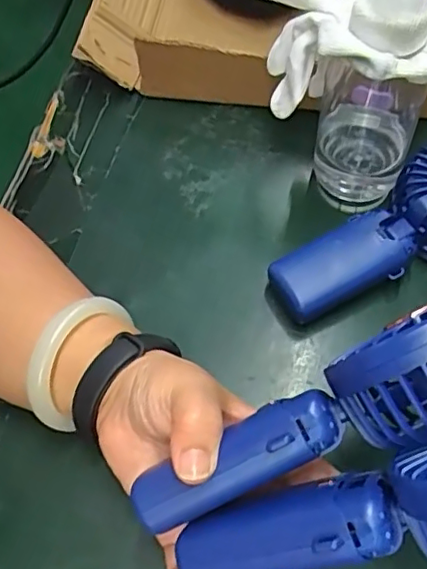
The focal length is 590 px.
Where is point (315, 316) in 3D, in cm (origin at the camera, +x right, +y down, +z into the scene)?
(6.6, 2.1, 38.0)

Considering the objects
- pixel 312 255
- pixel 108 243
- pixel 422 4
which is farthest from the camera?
pixel 108 243

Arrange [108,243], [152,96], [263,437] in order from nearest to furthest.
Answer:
[263,437] < [108,243] < [152,96]

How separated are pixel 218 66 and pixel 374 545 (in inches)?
13.56

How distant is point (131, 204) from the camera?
17.09 inches

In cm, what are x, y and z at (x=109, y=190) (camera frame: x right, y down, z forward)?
(-7.7, -7.0, 44.3)

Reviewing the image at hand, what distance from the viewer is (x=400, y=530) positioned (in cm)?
22.1

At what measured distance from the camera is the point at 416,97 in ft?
1.287

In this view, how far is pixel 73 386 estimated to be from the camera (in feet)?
1.044

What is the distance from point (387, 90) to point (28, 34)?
1316 millimetres

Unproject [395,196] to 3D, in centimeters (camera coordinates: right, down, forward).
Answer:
(12.6, -6.1, 40.2)

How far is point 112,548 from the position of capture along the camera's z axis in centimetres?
32.8

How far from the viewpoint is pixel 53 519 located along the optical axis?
1.103 feet

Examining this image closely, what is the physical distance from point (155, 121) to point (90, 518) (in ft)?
0.968

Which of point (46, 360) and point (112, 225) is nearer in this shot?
point (46, 360)

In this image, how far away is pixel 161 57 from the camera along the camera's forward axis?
17.59 inches

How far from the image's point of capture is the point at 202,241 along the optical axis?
41.9 centimetres

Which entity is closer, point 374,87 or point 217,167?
point 374,87

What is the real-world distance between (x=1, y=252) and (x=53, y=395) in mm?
91

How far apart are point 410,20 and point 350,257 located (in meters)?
0.141

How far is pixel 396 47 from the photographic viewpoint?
1.011 feet

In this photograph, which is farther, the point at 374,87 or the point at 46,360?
the point at 374,87

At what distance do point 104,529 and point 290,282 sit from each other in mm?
178
